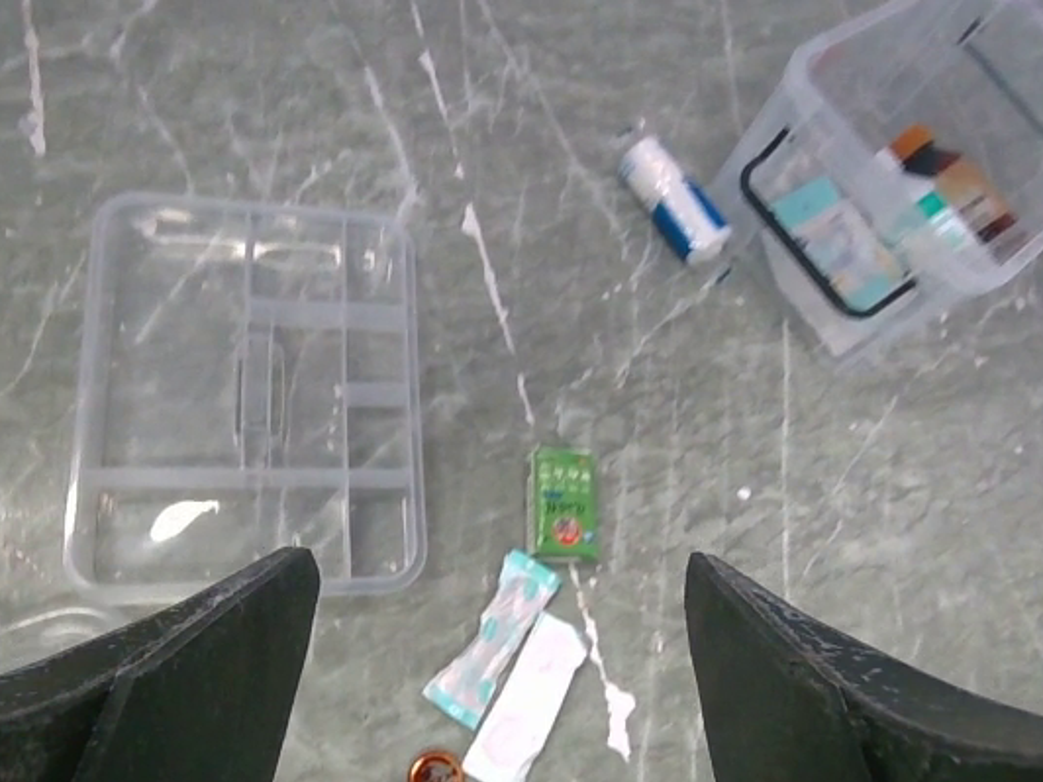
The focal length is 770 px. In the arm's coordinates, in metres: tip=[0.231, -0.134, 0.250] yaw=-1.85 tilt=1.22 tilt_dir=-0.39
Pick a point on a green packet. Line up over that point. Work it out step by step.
Green packet: pixel (563, 534)
Spot straight below the gripper: (394, 672)
Error right in the picture ≈ 0.079 m
Error up in the picture ≈ 0.069 m
Picture right, in the arm's axes = (cos(yaw), sin(yaw)) = (cos(-1.85), sin(-1.85)) = (-0.276, -0.961)
Picture up, in the arm's axes = (-sin(yaw), cos(yaw)) = (0.961, -0.276)
Move = error right · picture right + error up · picture up = 0.079 · (-0.276, -0.961) + 0.069 · (0.961, -0.276) = (0.045, -0.095) m
Target = tip + move = (0.231, -0.134) + (0.045, -0.095) = (0.276, -0.229) m
Distance to move = √(0.045² + (-0.095)²) = 0.105 m
Lined up to begin with (within 0.02 m)? 0.105 ≥ 0.02, so no
